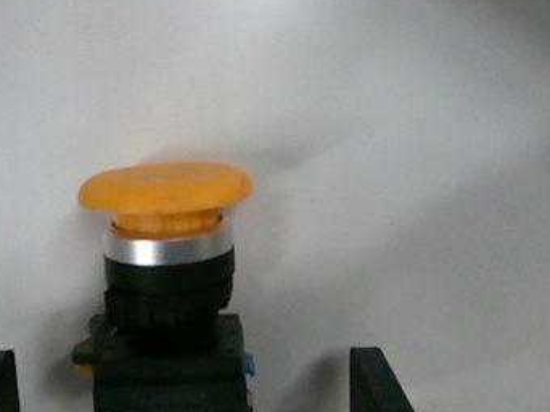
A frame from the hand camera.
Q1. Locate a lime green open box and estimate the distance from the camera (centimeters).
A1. I can't spot any lime green open box.

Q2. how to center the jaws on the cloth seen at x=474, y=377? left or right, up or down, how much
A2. I don't see the cloth anywhere in the frame.

